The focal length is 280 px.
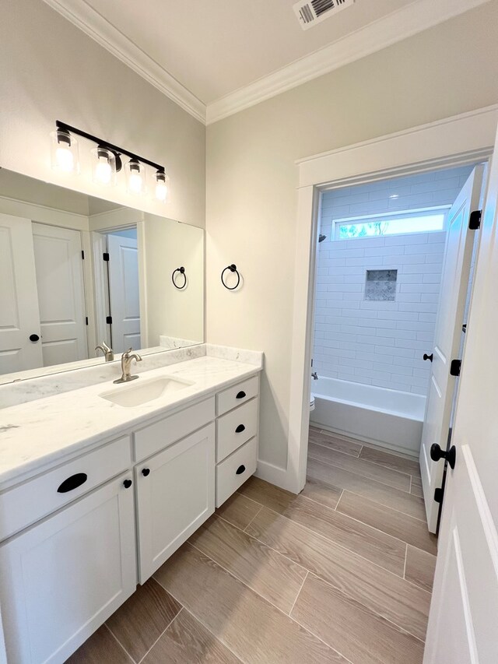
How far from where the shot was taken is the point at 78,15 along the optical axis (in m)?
1.27

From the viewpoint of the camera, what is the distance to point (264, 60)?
1569 millimetres

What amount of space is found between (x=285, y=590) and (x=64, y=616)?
0.91 meters

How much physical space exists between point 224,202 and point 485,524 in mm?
2071

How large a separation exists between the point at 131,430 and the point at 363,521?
5.01ft

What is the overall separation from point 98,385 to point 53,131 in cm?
123

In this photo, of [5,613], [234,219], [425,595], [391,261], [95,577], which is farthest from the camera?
[391,261]

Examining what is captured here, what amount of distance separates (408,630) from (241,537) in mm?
826

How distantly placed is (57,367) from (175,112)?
173cm

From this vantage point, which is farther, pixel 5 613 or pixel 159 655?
pixel 159 655

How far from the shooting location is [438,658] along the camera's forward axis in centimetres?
72

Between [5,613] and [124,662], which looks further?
[124,662]

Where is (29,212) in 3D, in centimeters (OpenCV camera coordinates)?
(-100, -54, 126)

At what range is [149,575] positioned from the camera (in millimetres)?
1234

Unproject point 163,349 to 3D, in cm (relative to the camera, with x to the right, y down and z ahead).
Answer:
(-60, 12, 196)

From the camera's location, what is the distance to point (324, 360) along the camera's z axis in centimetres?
352

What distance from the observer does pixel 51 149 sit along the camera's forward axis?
127 centimetres

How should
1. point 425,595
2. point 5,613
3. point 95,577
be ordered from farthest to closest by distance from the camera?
point 425,595 → point 95,577 → point 5,613

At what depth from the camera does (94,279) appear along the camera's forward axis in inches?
60.8

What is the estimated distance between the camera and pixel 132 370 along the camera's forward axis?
1.71 m

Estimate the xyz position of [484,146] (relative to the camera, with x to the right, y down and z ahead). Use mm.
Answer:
(1024, -806, 1210)

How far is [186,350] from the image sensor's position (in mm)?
2053
